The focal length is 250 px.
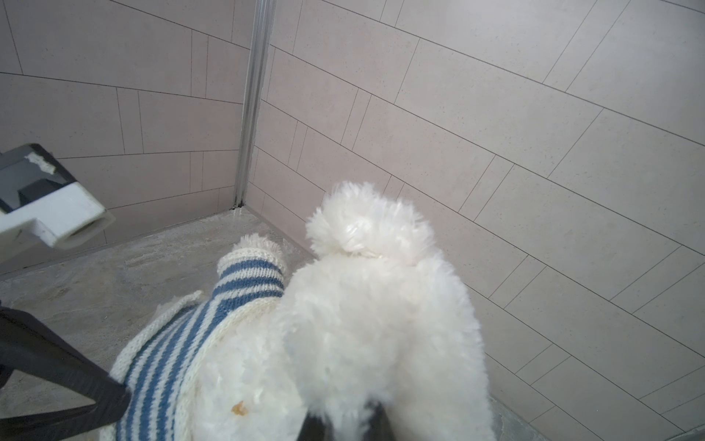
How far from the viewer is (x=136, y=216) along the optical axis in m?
0.647

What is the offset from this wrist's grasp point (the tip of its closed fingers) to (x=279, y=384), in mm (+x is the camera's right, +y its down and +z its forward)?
(-23, 5, 6)

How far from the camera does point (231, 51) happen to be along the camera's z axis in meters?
0.634

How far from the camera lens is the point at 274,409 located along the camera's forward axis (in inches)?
3.82

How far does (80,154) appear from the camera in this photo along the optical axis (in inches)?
19.69

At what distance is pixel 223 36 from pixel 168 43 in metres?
0.133

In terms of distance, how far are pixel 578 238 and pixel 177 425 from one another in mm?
637

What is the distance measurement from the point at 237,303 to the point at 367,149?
1.792 feet

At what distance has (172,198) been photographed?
70.0 centimetres

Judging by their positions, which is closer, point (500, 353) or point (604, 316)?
point (604, 316)

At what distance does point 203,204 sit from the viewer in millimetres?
795

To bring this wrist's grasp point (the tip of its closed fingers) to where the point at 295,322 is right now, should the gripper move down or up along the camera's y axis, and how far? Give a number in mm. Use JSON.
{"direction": "up", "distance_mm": 21}

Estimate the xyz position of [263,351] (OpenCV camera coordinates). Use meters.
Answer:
(-0.034, 0.048, 0.113)

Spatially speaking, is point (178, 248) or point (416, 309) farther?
point (178, 248)

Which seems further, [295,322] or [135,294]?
[135,294]

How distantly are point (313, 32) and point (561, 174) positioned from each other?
0.611m

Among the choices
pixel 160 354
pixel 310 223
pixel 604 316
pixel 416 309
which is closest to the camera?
pixel 416 309

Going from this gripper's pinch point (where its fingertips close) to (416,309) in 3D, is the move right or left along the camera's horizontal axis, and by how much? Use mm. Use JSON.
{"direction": "right", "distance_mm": 28}

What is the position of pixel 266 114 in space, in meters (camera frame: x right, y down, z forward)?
(-0.223, -0.348, 0.746)

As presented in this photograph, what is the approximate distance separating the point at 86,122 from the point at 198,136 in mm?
224

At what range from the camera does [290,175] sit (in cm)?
76.8

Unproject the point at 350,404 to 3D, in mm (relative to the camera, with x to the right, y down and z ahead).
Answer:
(3, 45, 71)

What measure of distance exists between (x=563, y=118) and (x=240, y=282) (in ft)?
1.871

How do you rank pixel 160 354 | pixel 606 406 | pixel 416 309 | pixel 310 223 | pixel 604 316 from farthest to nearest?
pixel 606 406, pixel 604 316, pixel 160 354, pixel 310 223, pixel 416 309

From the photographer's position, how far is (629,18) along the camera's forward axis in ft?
1.194

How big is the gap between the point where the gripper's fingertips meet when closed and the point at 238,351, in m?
0.055

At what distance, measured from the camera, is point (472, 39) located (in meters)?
0.459
